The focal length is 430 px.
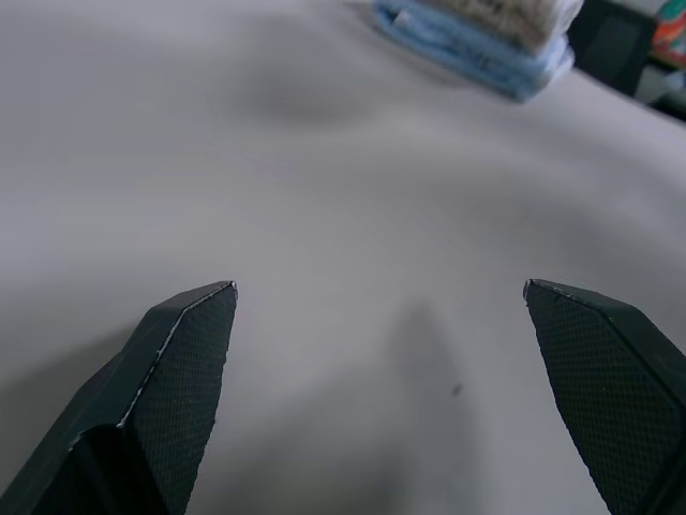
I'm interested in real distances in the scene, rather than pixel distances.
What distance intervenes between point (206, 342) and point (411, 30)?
0.351m

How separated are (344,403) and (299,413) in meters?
0.011

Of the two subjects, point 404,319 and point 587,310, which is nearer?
point 587,310

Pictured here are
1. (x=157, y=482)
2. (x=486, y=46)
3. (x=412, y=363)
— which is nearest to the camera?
(x=157, y=482)

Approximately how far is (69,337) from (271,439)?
47 millimetres

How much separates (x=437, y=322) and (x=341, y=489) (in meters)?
0.054

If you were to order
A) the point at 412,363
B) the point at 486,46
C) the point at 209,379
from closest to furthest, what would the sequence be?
the point at 209,379 → the point at 412,363 → the point at 486,46

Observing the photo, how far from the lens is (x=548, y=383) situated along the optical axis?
112 mm

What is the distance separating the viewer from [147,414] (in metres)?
0.060

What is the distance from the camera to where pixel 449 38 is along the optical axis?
34.4cm

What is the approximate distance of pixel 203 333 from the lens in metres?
0.080

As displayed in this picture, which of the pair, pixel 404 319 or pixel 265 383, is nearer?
pixel 265 383

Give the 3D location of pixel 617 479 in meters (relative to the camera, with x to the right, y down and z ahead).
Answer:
(0.044, 0.035, 0.066)

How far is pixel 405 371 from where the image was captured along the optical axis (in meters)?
0.107

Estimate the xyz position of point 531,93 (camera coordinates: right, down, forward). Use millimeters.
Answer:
(154, -135, 342)

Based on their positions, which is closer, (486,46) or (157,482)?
(157,482)

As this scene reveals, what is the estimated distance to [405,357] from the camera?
4.31 inches

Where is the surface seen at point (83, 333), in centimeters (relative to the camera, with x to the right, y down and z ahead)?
(-5.5, 1.6, 8.8)

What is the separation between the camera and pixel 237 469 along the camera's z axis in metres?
0.078

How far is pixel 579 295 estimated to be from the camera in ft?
0.274

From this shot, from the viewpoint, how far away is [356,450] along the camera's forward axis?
0.292 feet

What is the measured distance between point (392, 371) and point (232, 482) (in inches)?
1.80

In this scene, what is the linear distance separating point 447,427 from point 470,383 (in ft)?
0.048
